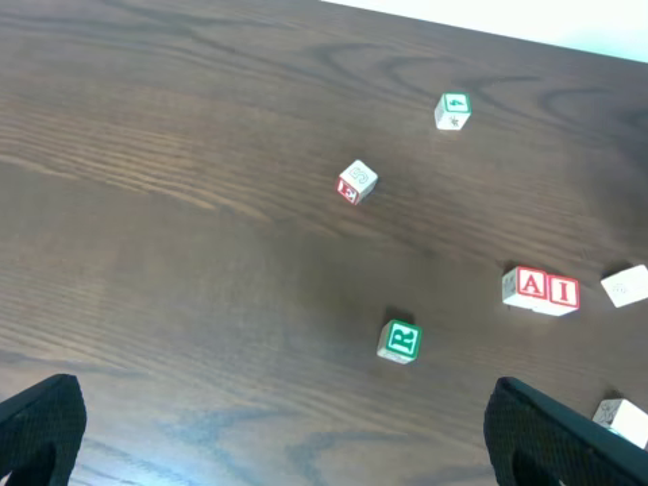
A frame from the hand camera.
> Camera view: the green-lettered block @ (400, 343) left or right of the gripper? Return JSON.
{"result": "right"}
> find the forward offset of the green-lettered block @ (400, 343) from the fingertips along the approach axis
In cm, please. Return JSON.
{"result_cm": 24.4}
